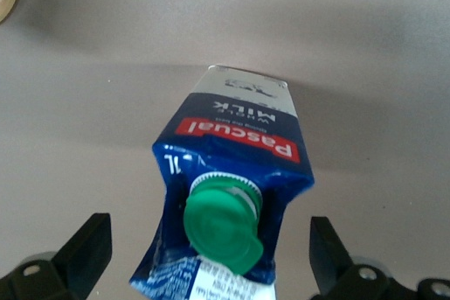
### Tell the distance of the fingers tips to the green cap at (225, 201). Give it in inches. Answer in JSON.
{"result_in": 1.8}

